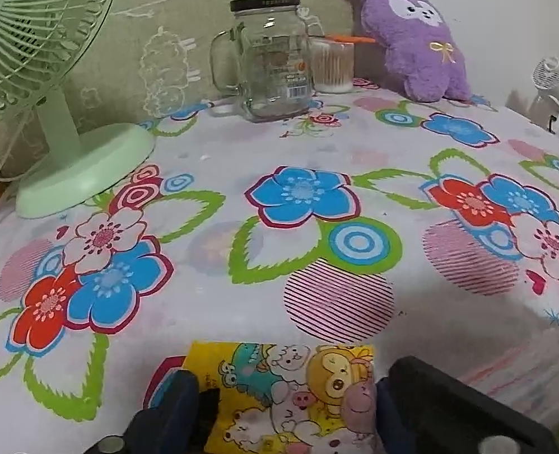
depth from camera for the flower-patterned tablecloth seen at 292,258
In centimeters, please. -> 19.0 cm
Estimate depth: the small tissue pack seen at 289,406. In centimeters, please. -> 10.0 cm
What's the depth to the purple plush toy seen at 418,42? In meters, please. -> 0.383 m
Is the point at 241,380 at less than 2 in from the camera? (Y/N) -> N
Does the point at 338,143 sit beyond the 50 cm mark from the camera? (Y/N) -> N
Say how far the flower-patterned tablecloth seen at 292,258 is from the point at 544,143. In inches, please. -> 14.2 in
